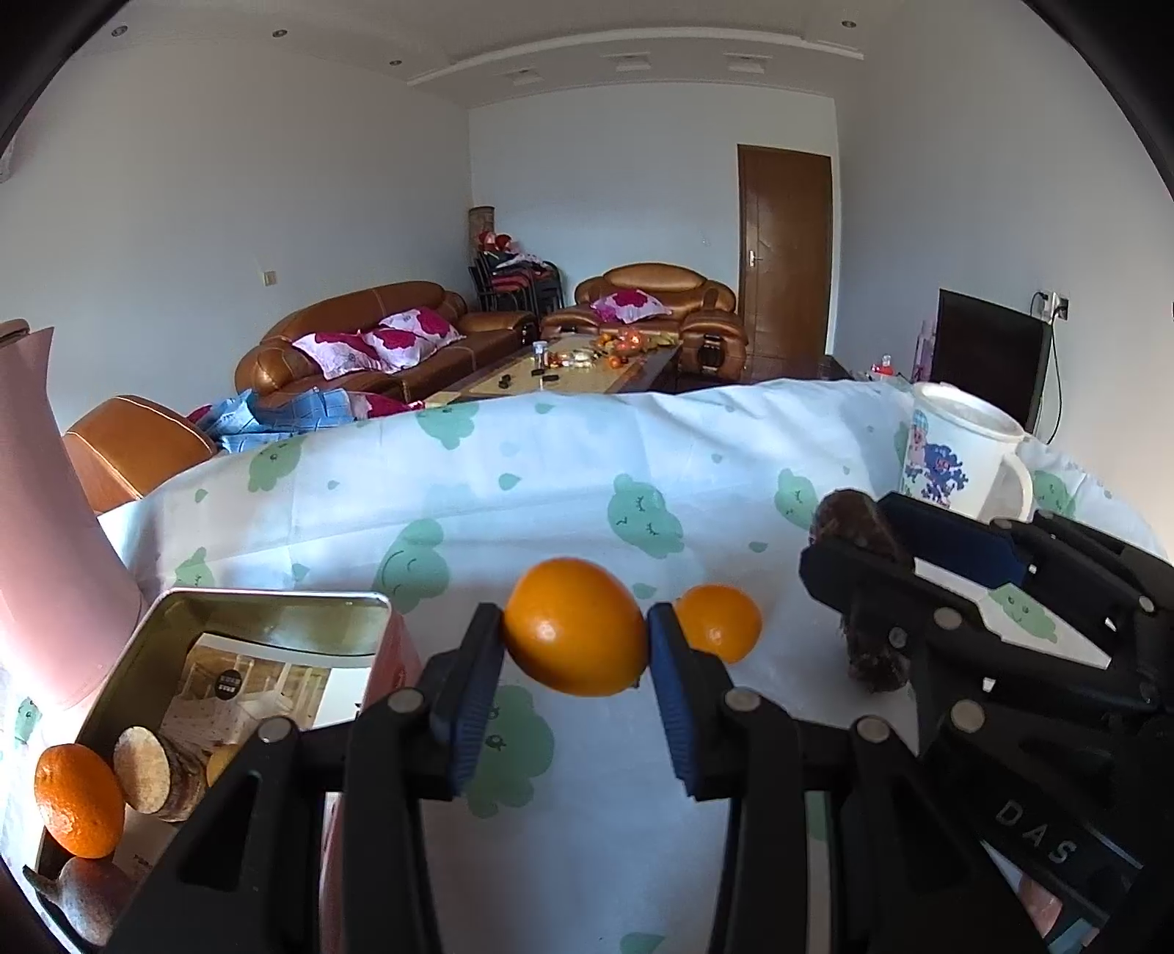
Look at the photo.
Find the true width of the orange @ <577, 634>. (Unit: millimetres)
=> It's about 38 millimeters across.
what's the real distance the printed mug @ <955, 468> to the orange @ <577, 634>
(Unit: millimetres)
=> Straight line: 282 millimeters.
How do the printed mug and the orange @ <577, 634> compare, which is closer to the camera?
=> Should be the orange.
